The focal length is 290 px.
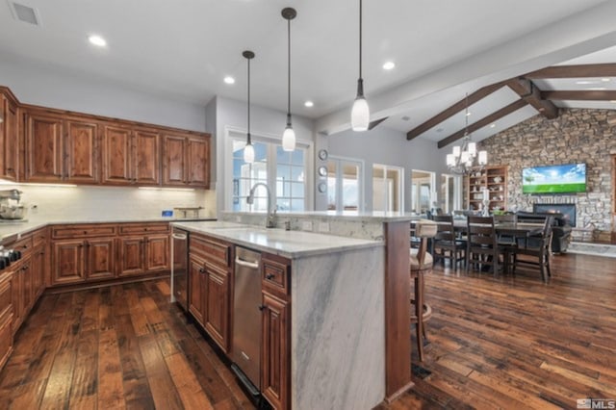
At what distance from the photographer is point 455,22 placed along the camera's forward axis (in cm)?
291

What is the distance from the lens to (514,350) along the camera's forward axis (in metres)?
2.27

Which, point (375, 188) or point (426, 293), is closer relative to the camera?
point (426, 293)

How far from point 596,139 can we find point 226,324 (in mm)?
11236

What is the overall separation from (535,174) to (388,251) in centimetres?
1035

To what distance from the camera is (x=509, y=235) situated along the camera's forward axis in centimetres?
481

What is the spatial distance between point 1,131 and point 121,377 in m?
3.13

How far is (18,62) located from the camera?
373 centimetres

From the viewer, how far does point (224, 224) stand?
10.8 feet

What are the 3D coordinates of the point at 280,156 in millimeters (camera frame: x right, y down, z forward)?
(-540, -957, 5633)

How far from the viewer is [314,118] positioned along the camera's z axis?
5.98m

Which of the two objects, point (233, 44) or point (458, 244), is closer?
point (233, 44)

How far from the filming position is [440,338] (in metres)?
2.49

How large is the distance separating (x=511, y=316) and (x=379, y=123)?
5.35 m

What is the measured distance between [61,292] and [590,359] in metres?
5.53

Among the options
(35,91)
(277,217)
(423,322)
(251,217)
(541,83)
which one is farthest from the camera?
(541,83)

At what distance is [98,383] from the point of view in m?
1.87

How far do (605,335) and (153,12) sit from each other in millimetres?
5114

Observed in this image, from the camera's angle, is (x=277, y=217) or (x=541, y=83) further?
(x=541, y=83)

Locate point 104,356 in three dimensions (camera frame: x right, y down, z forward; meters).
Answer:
(-1.56, 1.16, 2.19)

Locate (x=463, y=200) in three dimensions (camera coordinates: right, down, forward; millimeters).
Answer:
(5893, -164, 10852)

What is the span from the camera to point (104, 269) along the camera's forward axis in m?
3.92

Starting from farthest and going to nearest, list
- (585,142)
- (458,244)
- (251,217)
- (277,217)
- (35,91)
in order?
(585,142)
(458,244)
(35,91)
(251,217)
(277,217)
